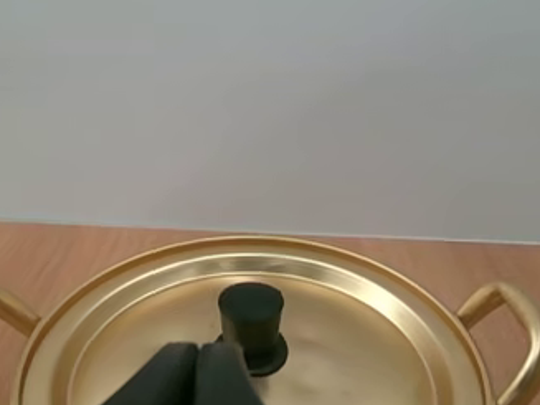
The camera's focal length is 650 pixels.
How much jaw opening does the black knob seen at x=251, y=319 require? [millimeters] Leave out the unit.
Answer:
20
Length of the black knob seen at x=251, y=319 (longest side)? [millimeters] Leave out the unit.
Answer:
32
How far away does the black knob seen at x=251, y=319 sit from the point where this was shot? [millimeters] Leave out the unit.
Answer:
213
